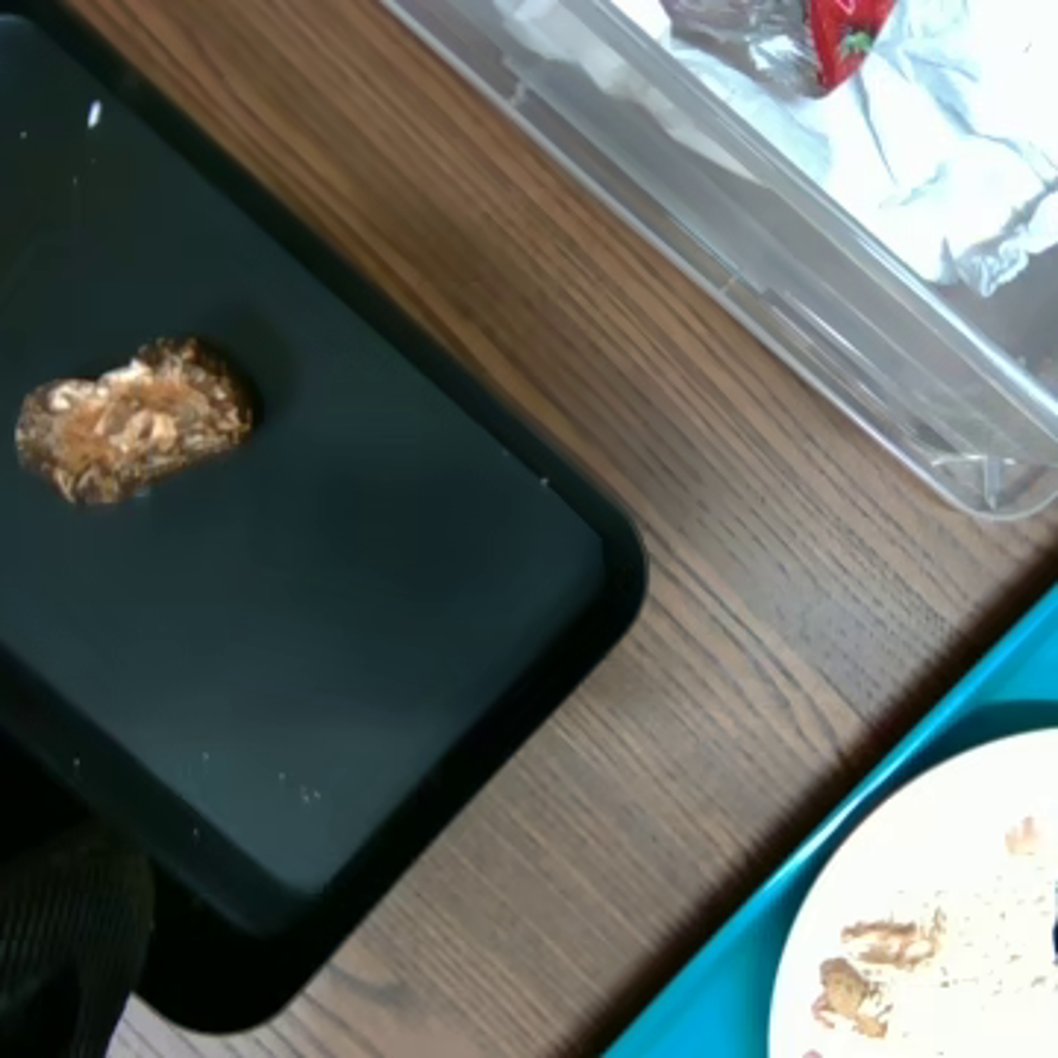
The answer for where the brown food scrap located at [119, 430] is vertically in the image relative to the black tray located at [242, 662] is up.
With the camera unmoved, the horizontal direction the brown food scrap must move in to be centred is right.
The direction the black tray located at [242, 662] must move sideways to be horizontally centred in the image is right.
